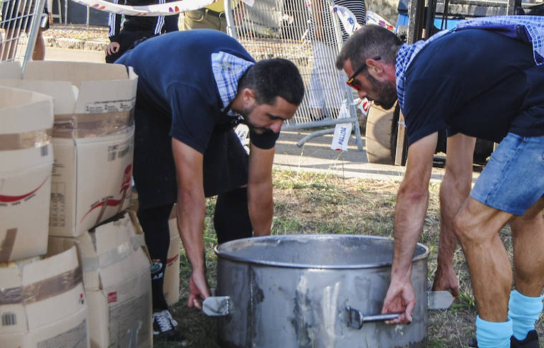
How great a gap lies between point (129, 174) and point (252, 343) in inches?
32.0

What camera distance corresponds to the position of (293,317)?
356cm

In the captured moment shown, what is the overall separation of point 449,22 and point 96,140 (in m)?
4.75

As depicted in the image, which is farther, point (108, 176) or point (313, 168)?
point (313, 168)

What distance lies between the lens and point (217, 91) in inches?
150

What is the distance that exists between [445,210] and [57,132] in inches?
60.1

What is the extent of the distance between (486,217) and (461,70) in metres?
0.54

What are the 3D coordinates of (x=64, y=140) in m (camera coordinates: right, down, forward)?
(-0.71, -0.11, 3.49)

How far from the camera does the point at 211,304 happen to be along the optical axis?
360cm

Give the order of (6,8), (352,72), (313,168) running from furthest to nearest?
(313,168) > (6,8) > (352,72)

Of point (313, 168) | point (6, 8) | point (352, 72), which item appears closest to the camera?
point (352, 72)

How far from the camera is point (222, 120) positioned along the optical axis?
406 centimetres

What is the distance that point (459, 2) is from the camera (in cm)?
780

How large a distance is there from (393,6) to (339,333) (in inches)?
325

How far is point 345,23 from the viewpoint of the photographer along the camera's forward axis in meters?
8.50

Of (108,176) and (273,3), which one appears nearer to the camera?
(108,176)

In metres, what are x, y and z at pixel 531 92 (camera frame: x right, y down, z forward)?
(0.90, -0.28, 3.51)

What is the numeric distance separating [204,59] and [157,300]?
1106 mm

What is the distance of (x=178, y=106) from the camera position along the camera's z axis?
3761 millimetres

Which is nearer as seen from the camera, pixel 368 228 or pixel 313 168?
pixel 368 228

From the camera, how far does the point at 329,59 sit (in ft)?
28.0

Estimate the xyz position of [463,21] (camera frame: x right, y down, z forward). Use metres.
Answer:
(0.69, -0.55, 3.64)

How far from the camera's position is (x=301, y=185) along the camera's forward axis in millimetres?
7054
